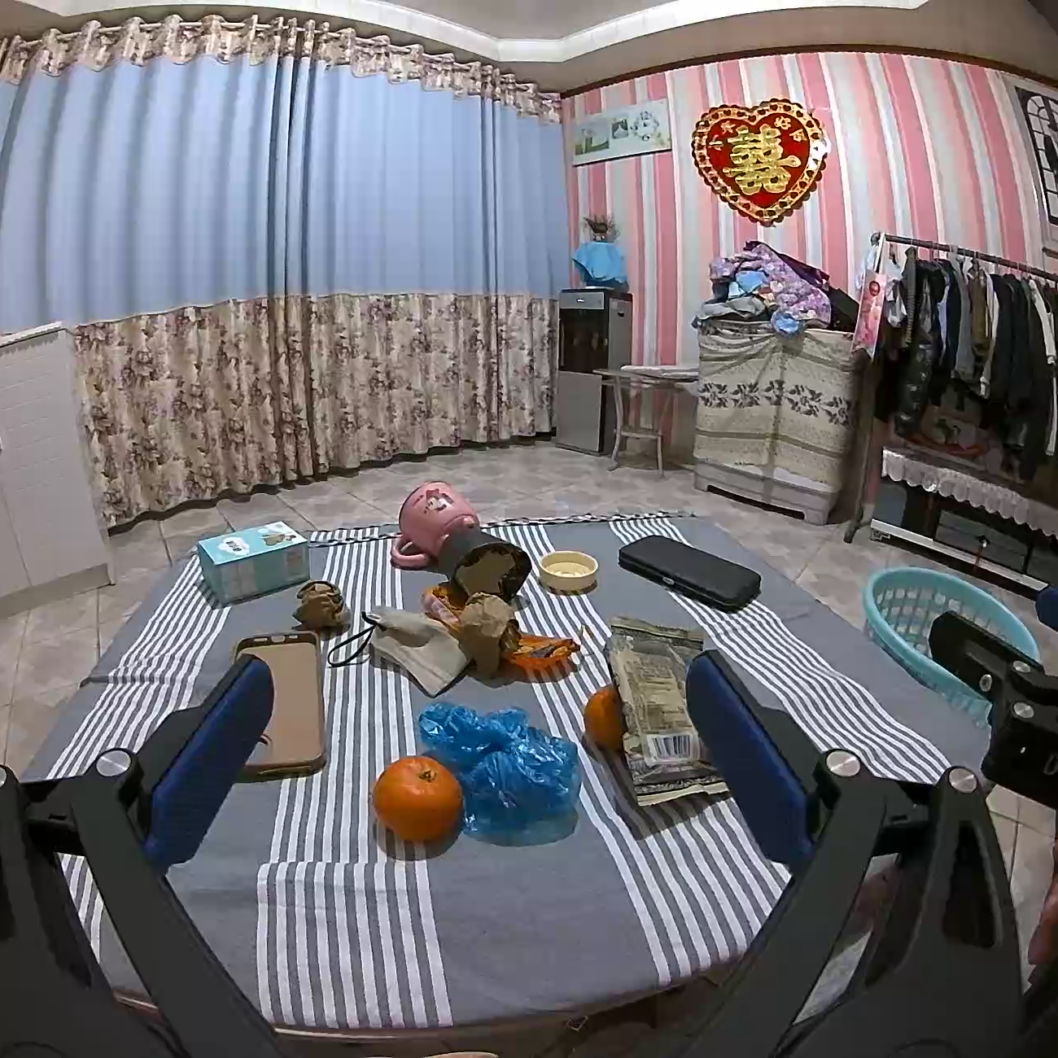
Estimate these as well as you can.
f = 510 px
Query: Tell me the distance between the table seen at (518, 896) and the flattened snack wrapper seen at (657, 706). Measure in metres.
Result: The flattened snack wrapper seen at (657, 706) lies at a distance from the table seen at (518, 896) of about 0.131 m.
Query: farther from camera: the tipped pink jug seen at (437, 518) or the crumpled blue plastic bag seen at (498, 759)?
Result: Between the tipped pink jug seen at (437, 518) and the crumpled blue plastic bag seen at (498, 759), the more distant from the lens is the tipped pink jug.
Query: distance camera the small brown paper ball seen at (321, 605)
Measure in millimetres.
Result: The z-distance from the camera to the small brown paper ball seen at (321, 605) is 416 mm.
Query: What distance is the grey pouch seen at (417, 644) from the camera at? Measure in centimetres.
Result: The grey pouch seen at (417, 644) lies at roughly 38.7 cm from the camera.
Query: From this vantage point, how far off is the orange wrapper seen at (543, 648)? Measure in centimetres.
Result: In camera coordinates, the orange wrapper seen at (543, 648) has a depth of 38.3 cm.
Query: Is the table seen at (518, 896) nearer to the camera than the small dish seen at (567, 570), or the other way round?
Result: The nearer to the camera, of the small dish seen at (567, 570) and the table seen at (518, 896), is the table.
